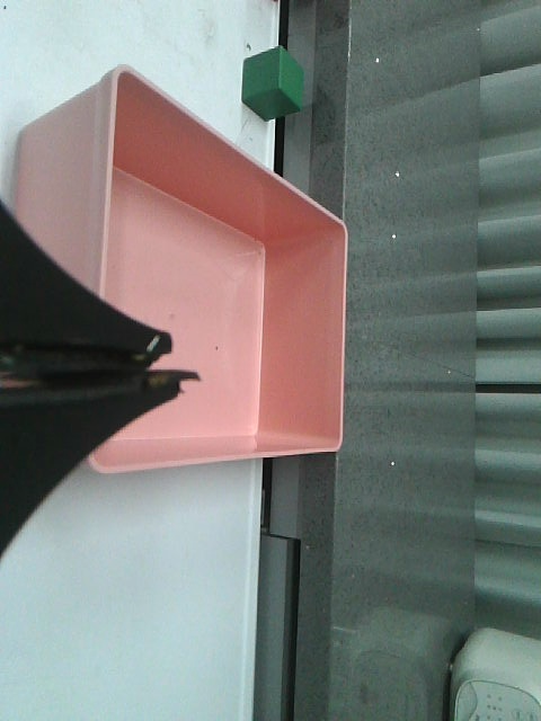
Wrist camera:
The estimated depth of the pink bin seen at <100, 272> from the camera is 0.311 m.
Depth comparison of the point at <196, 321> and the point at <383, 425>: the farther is the point at <383, 425>.
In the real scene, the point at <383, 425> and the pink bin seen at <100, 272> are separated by 0.466 m, point to point.
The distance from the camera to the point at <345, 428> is 0.601 m.
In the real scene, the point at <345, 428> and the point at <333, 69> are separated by 0.401 m, point to point.
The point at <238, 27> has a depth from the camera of 0.604 m.
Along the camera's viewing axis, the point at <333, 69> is 0.626 m out.
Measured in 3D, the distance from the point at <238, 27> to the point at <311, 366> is 0.374 m.
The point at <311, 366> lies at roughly 0.584 m from the camera.
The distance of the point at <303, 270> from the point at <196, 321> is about 0.141 m.
